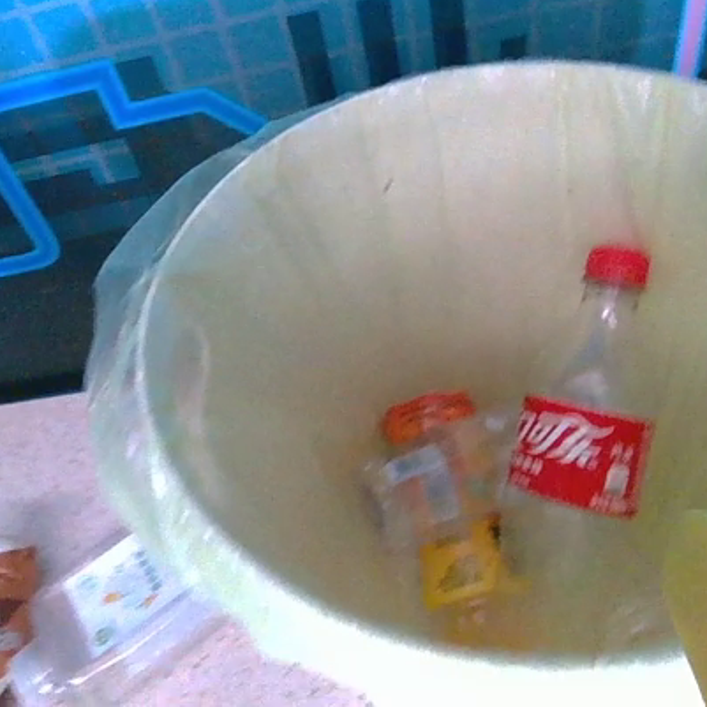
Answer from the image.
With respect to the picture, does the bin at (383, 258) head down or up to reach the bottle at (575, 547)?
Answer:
down
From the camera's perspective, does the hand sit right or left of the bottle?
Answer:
left
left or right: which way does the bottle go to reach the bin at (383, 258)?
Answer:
left
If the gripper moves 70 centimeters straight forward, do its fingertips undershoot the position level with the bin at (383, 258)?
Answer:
no
